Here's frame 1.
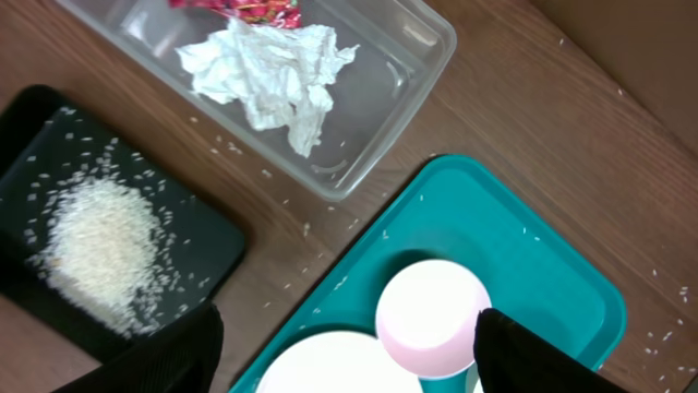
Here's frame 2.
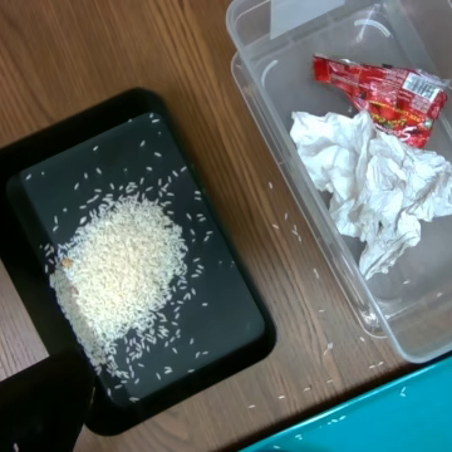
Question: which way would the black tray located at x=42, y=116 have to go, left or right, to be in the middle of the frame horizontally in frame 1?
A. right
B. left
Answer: A.

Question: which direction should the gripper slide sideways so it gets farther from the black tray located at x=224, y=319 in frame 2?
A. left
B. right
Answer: B.

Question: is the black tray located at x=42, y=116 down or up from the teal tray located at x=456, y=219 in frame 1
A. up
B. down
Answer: A.

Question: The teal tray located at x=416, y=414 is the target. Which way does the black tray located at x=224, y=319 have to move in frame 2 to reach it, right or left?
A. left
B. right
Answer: B.

